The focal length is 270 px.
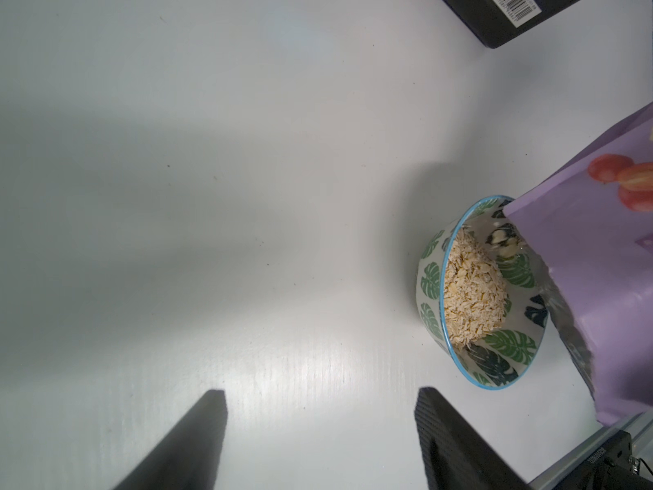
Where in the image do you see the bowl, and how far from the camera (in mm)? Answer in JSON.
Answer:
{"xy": [430, 275], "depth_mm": 181}

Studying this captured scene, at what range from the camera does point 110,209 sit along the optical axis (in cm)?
12.9

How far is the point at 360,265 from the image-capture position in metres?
0.20

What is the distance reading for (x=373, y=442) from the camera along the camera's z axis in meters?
0.20

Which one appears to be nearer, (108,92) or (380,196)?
(108,92)

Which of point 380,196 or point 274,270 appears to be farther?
point 380,196

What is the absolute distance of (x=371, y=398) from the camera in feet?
0.67

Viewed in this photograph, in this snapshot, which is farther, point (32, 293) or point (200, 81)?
point (200, 81)

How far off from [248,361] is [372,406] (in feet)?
0.34

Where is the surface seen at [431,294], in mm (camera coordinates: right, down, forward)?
(67, 29, 177)

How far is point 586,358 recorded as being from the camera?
0.15 metres

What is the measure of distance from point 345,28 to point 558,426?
458 mm

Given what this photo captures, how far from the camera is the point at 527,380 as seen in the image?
0.30 m

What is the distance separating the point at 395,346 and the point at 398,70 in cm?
20.0

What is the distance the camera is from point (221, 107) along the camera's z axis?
153mm

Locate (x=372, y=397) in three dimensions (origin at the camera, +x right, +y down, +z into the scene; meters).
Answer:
(0.033, 0.105, 0.203)

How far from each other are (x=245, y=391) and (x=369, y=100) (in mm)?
200

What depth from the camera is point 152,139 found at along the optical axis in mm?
137
